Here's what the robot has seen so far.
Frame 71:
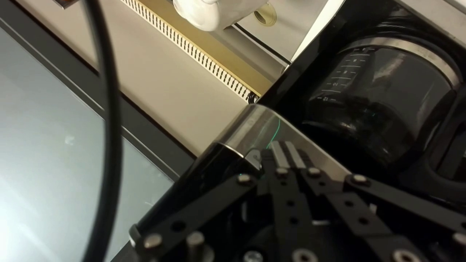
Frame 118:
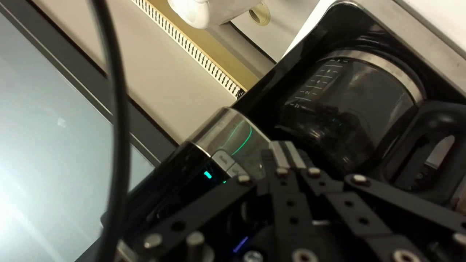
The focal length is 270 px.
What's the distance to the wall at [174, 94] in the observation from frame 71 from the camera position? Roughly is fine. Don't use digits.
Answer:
seventy-one centimetres
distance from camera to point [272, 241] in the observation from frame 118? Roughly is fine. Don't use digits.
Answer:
nine centimetres
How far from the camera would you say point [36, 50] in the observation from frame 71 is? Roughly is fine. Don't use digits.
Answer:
sixty-nine centimetres
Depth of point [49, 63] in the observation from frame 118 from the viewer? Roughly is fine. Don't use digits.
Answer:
seventy-five centimetres
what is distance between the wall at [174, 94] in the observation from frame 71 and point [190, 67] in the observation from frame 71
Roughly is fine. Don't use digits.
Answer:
nine centimetres
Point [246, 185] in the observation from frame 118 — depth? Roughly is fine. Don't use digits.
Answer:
twelve centimetres
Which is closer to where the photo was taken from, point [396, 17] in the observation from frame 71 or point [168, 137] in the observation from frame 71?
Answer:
point [396, 17] in the observation from frame 71
